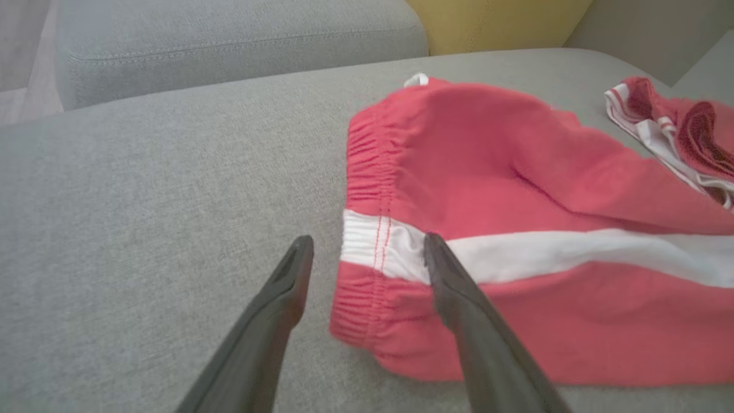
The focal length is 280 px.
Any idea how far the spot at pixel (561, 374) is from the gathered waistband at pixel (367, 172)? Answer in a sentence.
Taking depth into account, the spot at pixel (561, 374) and the gathered waistband at pixel (367, 172) are 127 millimeters apart.
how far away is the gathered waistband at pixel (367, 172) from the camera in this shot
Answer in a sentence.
The gathered waistband at pixel (367, 172) appears at a camera distance of 115 millimeters.
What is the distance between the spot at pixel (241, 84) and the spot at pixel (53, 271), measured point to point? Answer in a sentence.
A string stretched from the spot at pixel (241, 84) to the spot at pixel (53, 271) would measure 195 millimeters.
